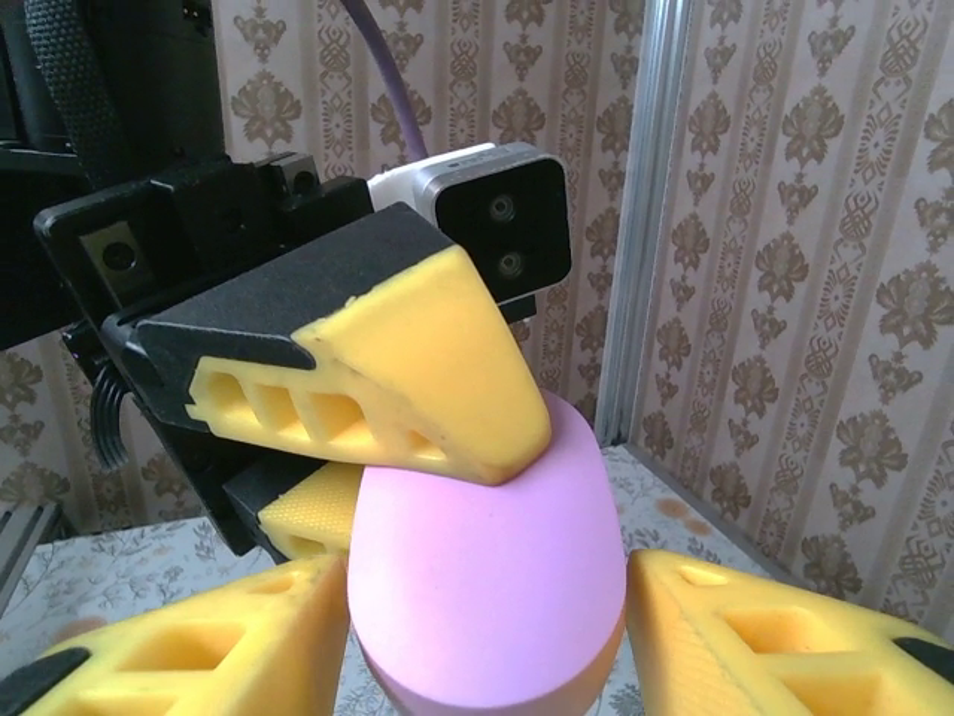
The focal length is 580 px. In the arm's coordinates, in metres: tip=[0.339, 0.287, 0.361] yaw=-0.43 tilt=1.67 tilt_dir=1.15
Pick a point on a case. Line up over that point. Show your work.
Case: at (485, 597)
Where the gripper would land: (488, 579)
Offset right in the image ≈ -0.001 m
Offset up in the image ≈ -0.016 m
Image right, in the arm's axes = (cos(yaw), sin(yaw)) = (cos(-0.43), sin(-0.43)) = (0.909, -0.417)
Image up, in the arm's axes = (-sin(yaw), cos(yaw)) = (0.417, 0.909)
Move = offset right × image right + offset up × image up = -0.001 × (0.909, -0.417) + (-0.016) × (0.417, 0.909) = (-0.008, -0.014) m
Goal = tip + move = (0.339, 0.287) + (-0.008, -0.014) = (0.331, 0.273) m
Distance to move = √((-0.008)² + (-0.014)²) = 0.016 m
Lined up before moving (within 0.02 m)? 0.016 < 0.02, so yes
